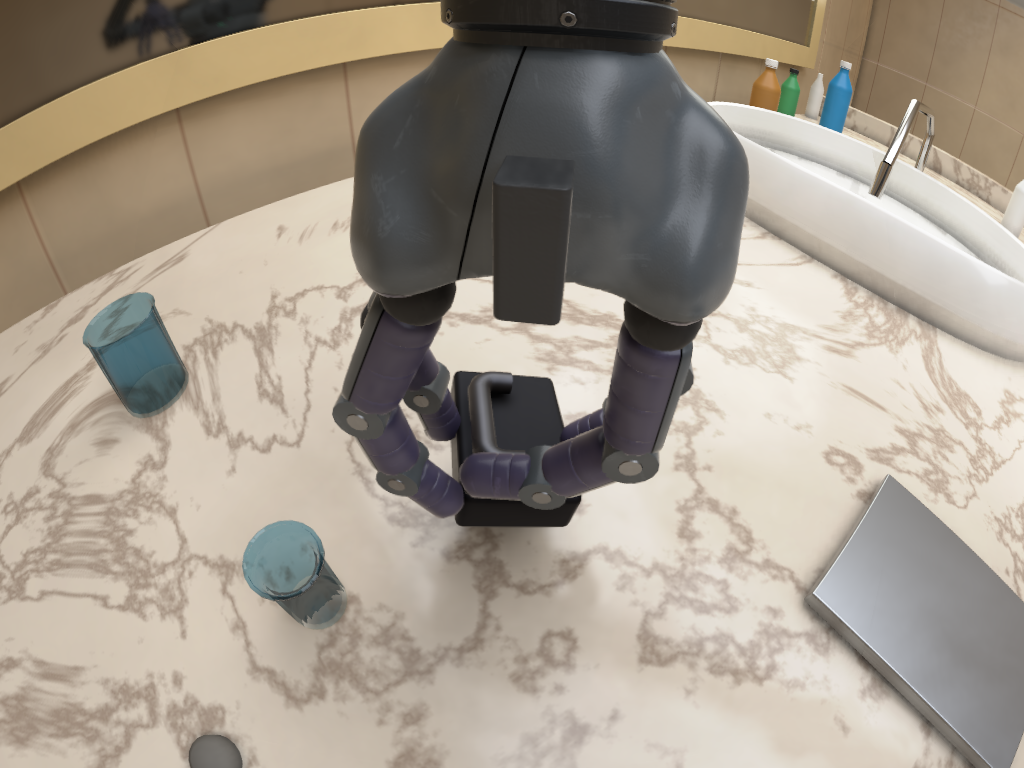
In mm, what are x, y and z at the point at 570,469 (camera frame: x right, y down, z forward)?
(22, 32, 180)

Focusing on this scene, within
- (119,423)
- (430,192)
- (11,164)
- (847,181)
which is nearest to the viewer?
(430,192)

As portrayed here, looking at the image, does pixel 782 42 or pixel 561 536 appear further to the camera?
pixel 782 42

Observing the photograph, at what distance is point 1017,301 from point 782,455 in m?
0.482

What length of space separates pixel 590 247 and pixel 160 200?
2.834 ft

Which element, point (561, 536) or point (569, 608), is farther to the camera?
point (561, 536)

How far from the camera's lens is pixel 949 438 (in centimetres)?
33.6

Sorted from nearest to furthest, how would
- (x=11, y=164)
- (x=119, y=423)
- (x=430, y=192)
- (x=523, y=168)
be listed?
(x=523, y=168) < (x=430, y=192) < (x=119, y=423) < (x=11, y=164)

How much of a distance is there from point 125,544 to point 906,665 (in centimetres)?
51.9

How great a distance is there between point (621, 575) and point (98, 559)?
359mm

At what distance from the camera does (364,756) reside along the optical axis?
0.189m

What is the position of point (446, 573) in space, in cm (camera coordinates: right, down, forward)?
(-3.8, 10.9, 26.8)

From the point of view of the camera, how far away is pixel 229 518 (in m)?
0.284

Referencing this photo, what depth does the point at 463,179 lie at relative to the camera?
3.91 inches

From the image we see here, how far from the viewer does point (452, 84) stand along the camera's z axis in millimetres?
98

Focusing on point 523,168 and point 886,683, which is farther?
point 886,683

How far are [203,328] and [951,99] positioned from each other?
3.126 meters

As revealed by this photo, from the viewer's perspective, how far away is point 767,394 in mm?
375

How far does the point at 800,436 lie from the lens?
1.123 feet

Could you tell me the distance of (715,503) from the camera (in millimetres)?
302

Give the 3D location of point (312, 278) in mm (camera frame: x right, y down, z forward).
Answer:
(-213, -113, 488)

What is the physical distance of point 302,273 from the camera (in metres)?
0.496

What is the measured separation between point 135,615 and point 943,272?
0.850 meters
